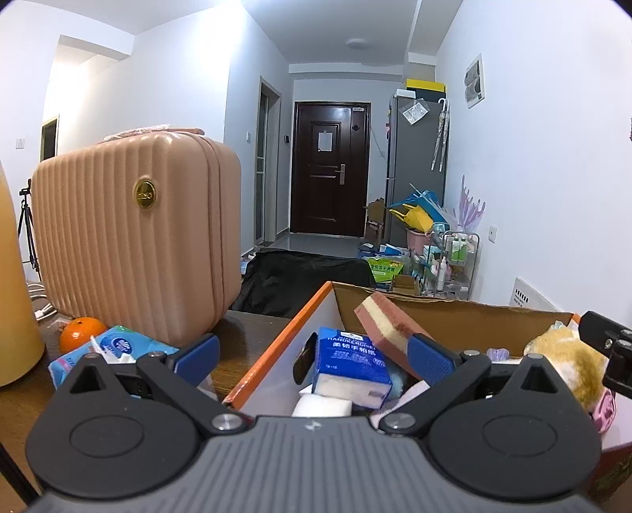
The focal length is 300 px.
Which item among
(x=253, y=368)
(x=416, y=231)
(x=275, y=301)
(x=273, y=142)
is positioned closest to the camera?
(x=253, y=368)

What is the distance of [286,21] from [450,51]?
1.737 metres

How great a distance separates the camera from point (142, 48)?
2120 millimetres

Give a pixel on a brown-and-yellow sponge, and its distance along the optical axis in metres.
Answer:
(389, 321), 0.236 metres

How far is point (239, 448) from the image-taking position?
4.9cm

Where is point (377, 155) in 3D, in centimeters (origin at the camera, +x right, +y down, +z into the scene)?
(92.6, -159.3, 409.4)

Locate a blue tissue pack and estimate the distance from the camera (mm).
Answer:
(348, 361), 200 mm

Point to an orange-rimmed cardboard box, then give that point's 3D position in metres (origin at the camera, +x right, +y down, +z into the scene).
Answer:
(279, 340), at (-0.026, 0.058, 0.215)

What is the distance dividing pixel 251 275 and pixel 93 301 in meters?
0.830

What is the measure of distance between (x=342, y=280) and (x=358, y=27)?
302.6 centimetres

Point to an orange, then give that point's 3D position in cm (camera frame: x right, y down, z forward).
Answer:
(81, 332), at (-23.8, 7.0, 22.7)

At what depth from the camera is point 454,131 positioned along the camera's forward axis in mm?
2161

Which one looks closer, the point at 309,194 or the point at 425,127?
the point at 425,127

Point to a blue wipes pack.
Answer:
(115,349)

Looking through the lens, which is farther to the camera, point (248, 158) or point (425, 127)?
point (248, 158)

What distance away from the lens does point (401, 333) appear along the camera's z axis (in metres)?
0.226

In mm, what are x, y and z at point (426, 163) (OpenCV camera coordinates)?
(1045, -926, 2497)

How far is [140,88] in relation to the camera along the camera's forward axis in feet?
7.358

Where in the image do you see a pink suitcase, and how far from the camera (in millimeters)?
[134, 236], 249 millimeters

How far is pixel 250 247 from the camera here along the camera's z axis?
3.272 metres

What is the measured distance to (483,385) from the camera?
0.079m

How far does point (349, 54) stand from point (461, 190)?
2.645 m

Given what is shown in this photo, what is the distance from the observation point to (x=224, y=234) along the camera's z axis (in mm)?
318
